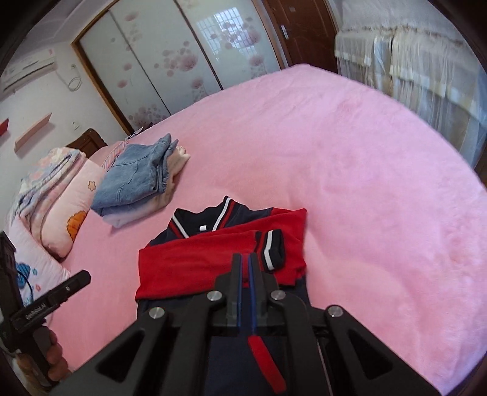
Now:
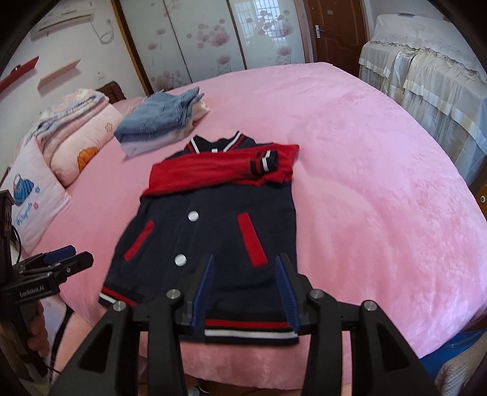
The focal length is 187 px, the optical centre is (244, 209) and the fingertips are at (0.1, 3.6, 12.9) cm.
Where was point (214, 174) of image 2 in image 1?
[209, 275]
